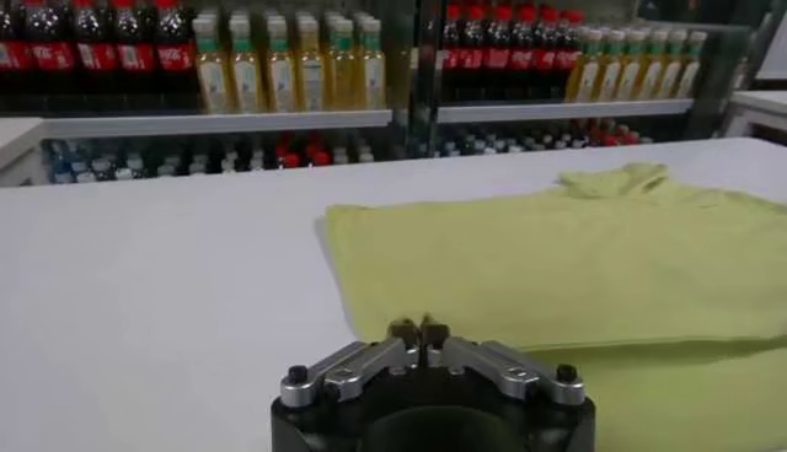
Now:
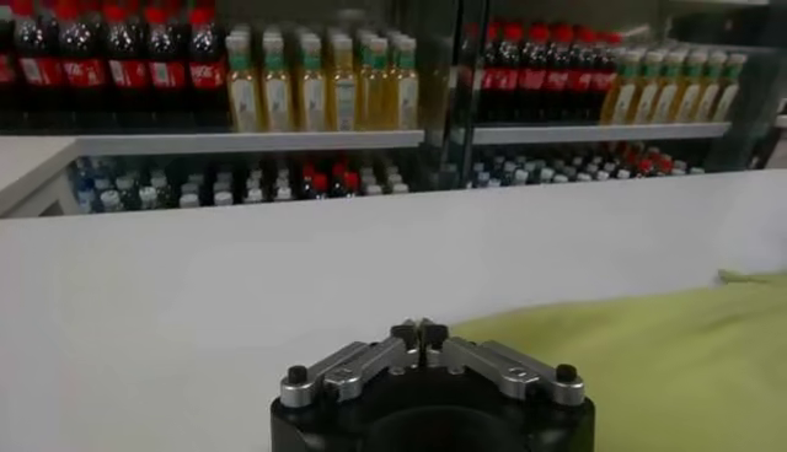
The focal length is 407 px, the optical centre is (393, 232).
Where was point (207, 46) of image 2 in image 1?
[174, 28]
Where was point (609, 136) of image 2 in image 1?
[574, 114]
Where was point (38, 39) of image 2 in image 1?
[6, 24]
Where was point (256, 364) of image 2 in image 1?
[191, 301]
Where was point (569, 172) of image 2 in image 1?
[538, 148]
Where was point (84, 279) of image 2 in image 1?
[45, 238]
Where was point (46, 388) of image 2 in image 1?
[6, 321]
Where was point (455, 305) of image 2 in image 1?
[375, 255]
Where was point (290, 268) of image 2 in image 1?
[233, 227]
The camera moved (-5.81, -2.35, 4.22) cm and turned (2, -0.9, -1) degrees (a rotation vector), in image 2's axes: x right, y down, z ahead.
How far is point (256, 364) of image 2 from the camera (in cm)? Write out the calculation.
Match in image 1: (191, 301)
Lens distortion: small
Without the rotation = (191, 301) rotated by (-2, 0.9, 1) degrees = (196, 312)
Parallax in x = 196 - 256 = -60 px
Pixels from centre = 196 - 393 = -197 px
Depth = (focal length * move right - pixels from centre * move ahead) / parallax = (407 * (-5.81) - (-197) * 4.22) / (-60) = (-2364.67 - (-831.34)) / (-60) = -1533.33 / (-60) = 25.6 cm
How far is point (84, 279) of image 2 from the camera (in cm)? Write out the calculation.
Match in image 1: (45, 238)
Lens distortion: small
Without the rotation = (45, 238) rotated by (-2, 0.9, 1) degrees = (55, 246)
Parallax in y = 246 - 279 = -33 px
Pixels from centre = 246 - 232 = 14 px
Depth = (focal length * move down - pixels from centre * move ahead) / parallax = (407 * (-2.35) - 14 * 4.22) / (-33) = (-956.45 - 59.08) / (-33) = -1015.53 / (-33) = 30.8 cm
